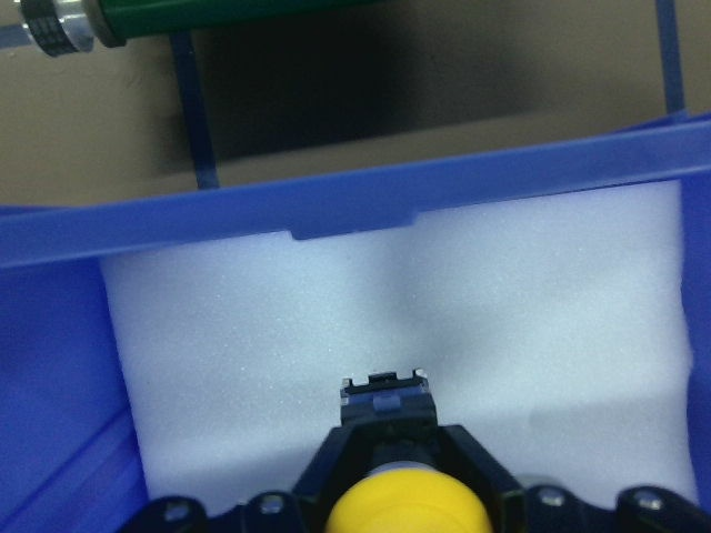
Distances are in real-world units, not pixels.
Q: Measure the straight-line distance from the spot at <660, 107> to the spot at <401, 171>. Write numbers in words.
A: Eight inches
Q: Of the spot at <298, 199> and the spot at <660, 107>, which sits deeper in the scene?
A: The spot at <660, 107>
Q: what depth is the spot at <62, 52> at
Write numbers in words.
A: Seven inches
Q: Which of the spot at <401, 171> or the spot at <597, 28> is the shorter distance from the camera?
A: The spot at <401, 171>
